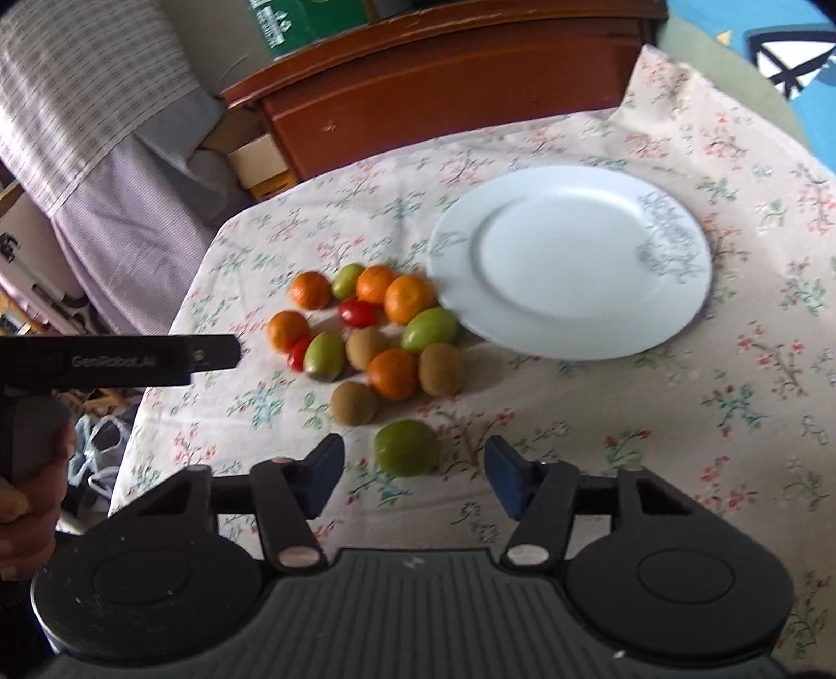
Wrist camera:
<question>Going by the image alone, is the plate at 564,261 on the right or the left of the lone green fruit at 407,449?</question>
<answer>right</answer>
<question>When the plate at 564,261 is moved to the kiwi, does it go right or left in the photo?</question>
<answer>left</answer>
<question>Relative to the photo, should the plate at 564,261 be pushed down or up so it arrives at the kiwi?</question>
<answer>down</answer>
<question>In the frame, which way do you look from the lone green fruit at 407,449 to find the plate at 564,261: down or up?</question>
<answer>up</answer>
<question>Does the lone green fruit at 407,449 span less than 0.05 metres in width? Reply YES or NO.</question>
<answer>YES.</answer>
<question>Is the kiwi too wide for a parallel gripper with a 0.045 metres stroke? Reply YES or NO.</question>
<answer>NO.</answer>
